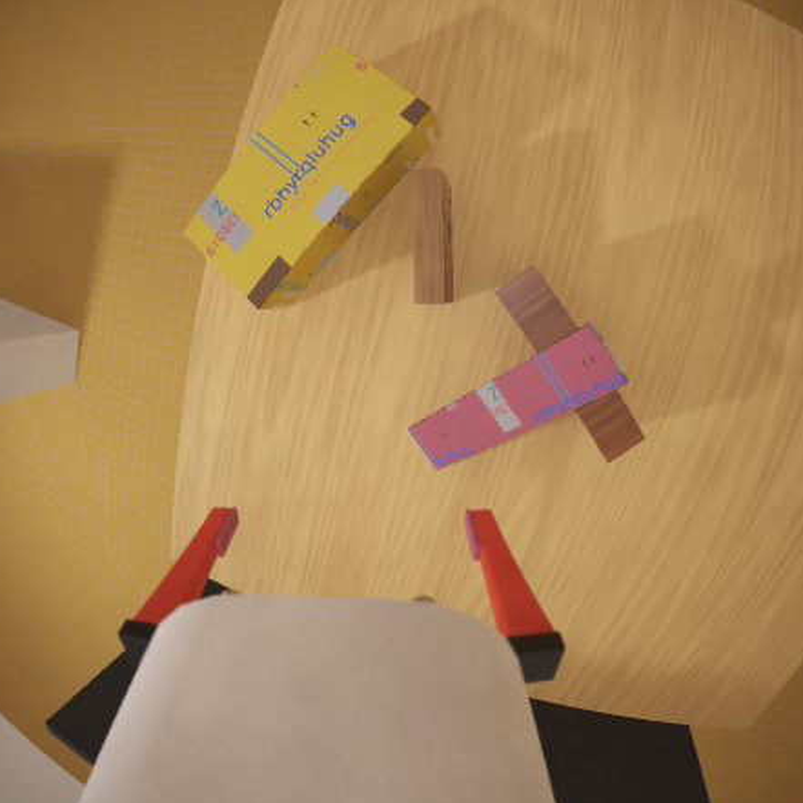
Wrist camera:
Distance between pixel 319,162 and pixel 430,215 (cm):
9
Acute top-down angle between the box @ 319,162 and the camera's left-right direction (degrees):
47
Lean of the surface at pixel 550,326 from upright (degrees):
90
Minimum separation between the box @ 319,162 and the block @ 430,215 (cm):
2
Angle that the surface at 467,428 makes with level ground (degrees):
29
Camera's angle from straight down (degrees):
17
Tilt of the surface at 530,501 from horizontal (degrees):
0
